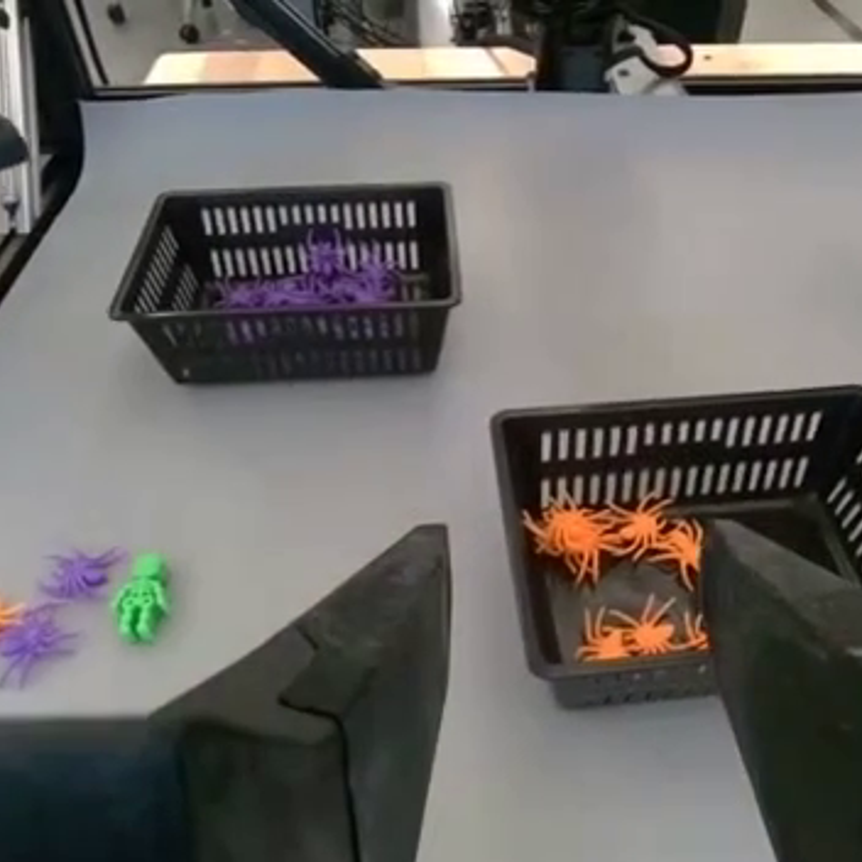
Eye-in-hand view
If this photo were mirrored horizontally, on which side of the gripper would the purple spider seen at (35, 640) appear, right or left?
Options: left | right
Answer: right
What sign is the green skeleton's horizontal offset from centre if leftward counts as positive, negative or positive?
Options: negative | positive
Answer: positive
